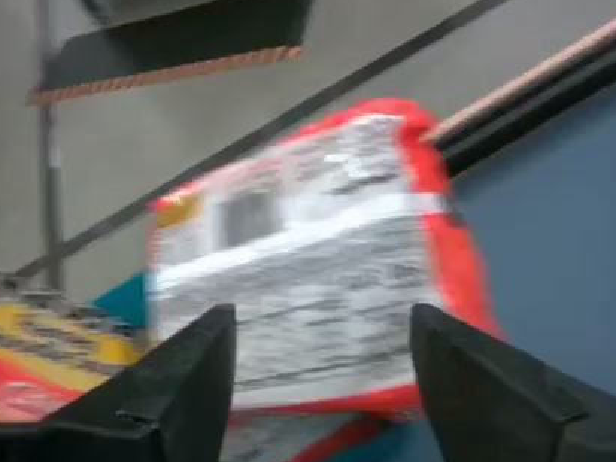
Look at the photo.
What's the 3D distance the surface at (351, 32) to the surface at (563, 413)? 1.8 m
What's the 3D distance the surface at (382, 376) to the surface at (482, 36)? 1.6 m
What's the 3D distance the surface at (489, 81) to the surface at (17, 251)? 1.7 m
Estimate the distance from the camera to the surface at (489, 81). 1.4 m
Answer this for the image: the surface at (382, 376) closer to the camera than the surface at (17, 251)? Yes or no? yes
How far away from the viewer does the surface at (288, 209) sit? 0.2 m
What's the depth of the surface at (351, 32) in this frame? 1.7 m
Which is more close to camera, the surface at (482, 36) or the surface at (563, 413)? the surface at (563, 413)
